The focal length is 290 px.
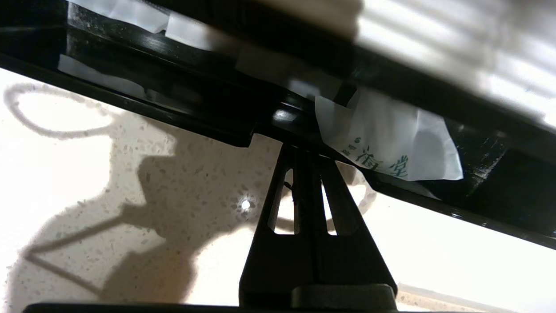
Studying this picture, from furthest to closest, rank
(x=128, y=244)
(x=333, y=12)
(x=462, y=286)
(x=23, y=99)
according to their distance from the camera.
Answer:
(x=462, y=286), (x=128, y=244), (x=23, y=99), (x=333, y=12)

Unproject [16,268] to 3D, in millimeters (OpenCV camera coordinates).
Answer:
(-171, 73, 187)

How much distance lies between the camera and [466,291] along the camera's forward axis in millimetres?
215

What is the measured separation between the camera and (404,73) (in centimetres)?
6.7

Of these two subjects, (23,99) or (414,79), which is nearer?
(414,79)

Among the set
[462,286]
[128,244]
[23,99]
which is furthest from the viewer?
[462,286]

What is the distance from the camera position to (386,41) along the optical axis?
6.5 centimetres

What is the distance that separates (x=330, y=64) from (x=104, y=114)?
127 millimetres

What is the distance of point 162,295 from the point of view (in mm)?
201

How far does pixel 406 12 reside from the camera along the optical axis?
0.064 m

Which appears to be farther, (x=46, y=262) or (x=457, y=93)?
(x=46, y=262)

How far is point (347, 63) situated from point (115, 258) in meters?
0.191

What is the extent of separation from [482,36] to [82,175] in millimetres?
186

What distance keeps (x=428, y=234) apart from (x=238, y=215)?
124 mm

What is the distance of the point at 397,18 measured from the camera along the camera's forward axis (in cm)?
6.4

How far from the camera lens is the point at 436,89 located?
0.069 m

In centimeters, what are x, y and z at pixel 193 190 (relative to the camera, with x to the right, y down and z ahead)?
(-4.8, 1.9, 16.5)

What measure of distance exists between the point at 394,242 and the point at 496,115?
0.434ft

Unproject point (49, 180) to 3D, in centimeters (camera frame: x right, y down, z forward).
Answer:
(-12.8, 1.4, 16.0)

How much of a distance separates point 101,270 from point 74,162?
80mm

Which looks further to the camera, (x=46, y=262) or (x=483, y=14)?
(x=46, y=262)

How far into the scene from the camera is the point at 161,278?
0.635 ft

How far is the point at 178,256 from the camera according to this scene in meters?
0.185
